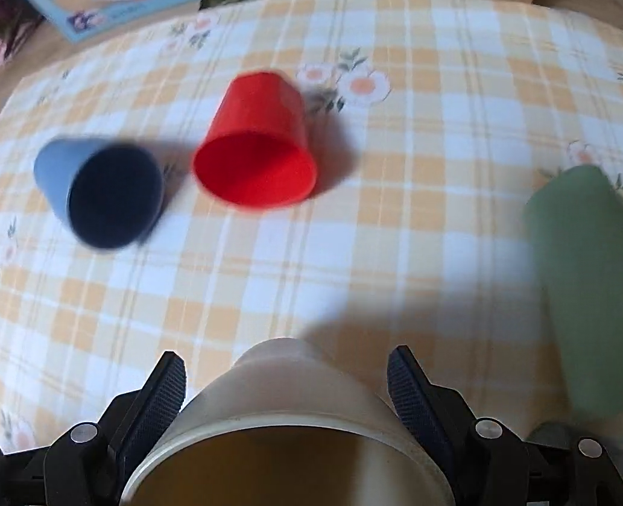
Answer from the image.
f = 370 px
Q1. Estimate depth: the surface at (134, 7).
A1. 40.0 centimetres

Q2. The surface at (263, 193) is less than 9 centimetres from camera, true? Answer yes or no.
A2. no

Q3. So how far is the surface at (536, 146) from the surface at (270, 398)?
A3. 22.3 centimetres

